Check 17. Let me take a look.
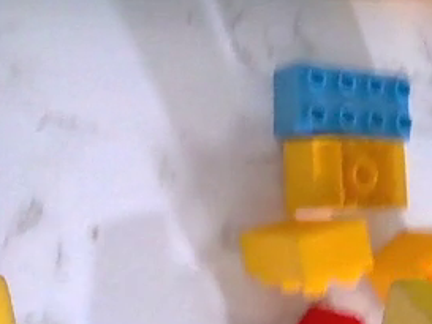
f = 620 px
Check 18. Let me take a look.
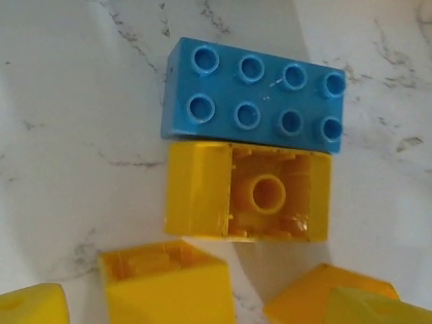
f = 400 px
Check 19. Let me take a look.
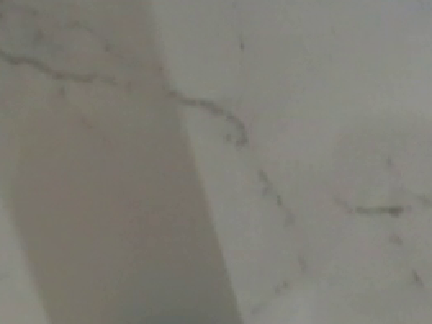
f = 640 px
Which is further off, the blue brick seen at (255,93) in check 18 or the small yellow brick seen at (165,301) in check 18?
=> blue brick
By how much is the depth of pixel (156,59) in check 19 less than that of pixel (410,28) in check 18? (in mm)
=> 58
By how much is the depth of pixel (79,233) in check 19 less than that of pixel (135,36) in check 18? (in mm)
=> 22
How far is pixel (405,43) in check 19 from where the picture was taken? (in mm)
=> 141
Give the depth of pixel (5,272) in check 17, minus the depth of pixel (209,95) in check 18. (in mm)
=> 97
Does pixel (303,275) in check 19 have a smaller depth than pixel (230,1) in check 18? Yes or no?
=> yes
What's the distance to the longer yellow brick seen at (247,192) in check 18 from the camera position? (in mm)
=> 135
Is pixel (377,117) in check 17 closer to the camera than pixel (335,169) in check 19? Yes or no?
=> no
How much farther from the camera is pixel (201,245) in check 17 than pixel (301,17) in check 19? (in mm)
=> 129
